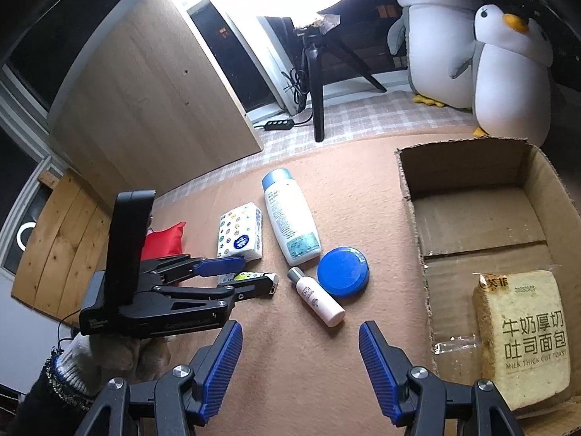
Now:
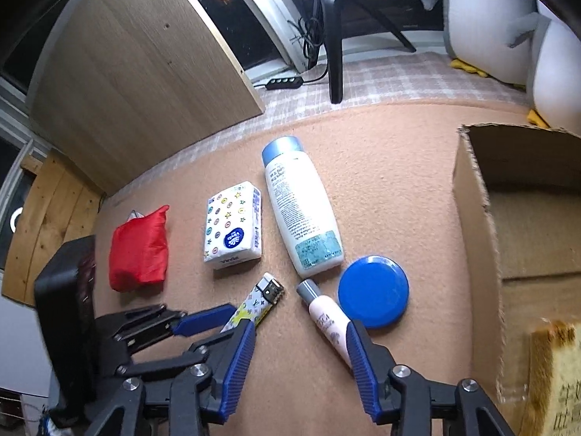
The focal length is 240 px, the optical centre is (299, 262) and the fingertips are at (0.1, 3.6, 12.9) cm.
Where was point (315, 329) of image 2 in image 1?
[302, 303]
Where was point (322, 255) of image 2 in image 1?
[305, 248]
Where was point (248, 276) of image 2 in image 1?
[251, 271]
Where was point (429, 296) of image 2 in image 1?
[385, 273]
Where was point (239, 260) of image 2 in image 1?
[245, 258]
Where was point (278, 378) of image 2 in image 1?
[273, 345]
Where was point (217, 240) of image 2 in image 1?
[228, 244]
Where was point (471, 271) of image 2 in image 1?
[415, 254]
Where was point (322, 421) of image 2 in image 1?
[308, 377]
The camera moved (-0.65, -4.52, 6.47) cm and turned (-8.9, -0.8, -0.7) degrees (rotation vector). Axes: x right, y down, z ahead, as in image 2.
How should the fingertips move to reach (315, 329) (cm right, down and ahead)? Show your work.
Match in image 1: (302, 303)
Lens distortion: small
Corrected for the turn = (302, 303) rotated by (8.9, 0.8, 0.7) degrees = (305, 265)
Parallax in y = 265 - 329 = -64 px
Pixels from centre = 265 - 262 = 3 px
Depth = (focal length * move down - pixels from centre * move ahead) / parallax = (240 * (-4.52) - 3 * 6.47) / (-64) = (-1084.8 - 19.41) / (-64) = -1104.21 / (-64) = 17.3 cm
Right of the camera ~ 1.2 cm
Down from the camera ~ 5.0 cm
Offset = (right, down, depth) - fingertips = (1.2, 5.0, 17.3) - (0.1, 3.6, 12.9) = (1.1, 1.4, 4.4) cm
Would closing now pinch that exact spot? no
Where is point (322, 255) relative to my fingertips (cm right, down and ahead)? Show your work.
Match in image 1: (305, 248)
Lens distortion: small
Corrected for the turn = (305, 248) rotated by (8.9, 0.8, 0.7) degrees = (309, 210)
Parallax in y = 210 - 255 = -45 px
Pixels from centre = 210 - 262 = -52 px
Depth = (focal length * move down - pixels from centre * move ahead) / parallax = (240 * (-4.52) - (-52) * 6.47) / (-45) = (-1084.8 - (-336.44)) / (-45) = -748.36 / (-45) = 16.6 cm
Right of the camera = (x - centre x) * depth / focal length = (322 - 299) * 16.6 / 240 = 1.6 cm
Down from the camera = (y - centre y) * depth / focal length = (255 - 262) * 16.6 / 240 = -0.5 cm
Offset = (right, down, depth) - fingertips = (1.6, -0.5, 16.6) - (0.1, 3.6, 12.9) = (1.5, -4.1, 3.7) cm
Would closing now pinch that exact spot? no
